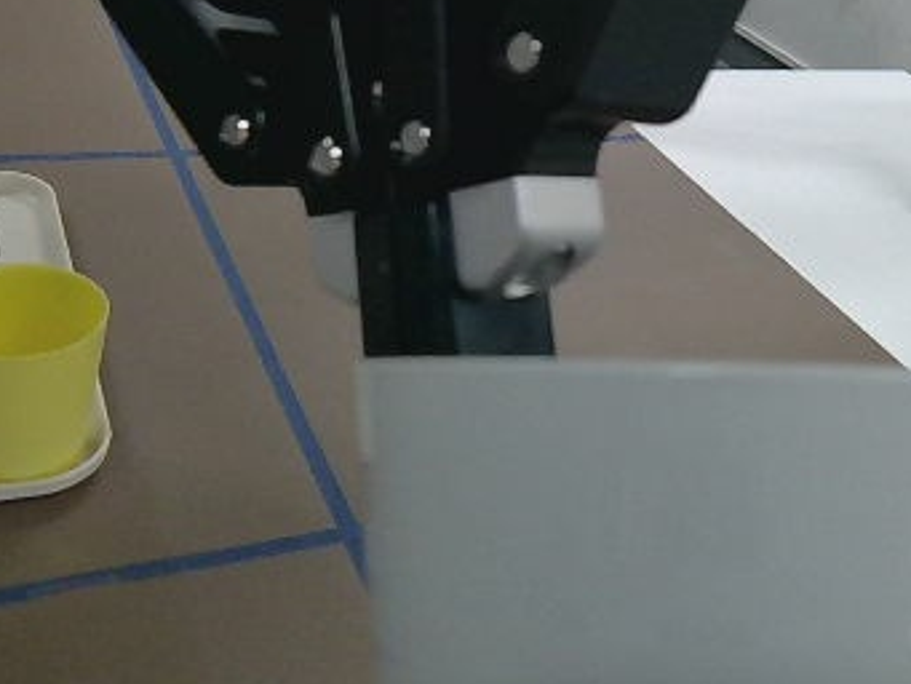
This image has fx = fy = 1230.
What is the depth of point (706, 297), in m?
0.849
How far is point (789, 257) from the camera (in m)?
1.161
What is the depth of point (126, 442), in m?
0.612
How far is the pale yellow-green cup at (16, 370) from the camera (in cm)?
56.3
